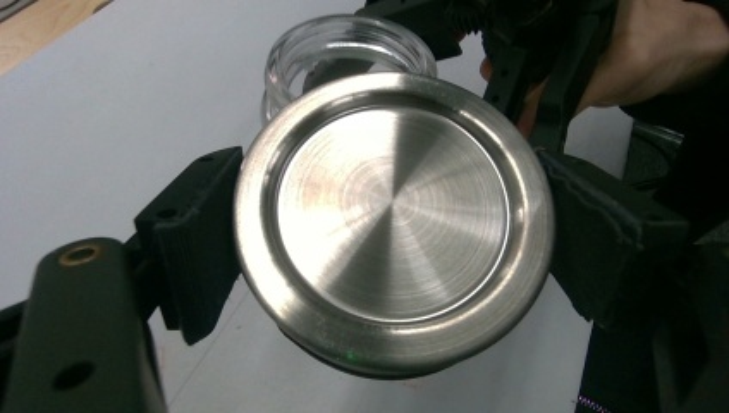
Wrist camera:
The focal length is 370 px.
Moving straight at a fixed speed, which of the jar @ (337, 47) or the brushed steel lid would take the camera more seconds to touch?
The jar

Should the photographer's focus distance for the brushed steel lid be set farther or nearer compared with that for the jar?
Nearer

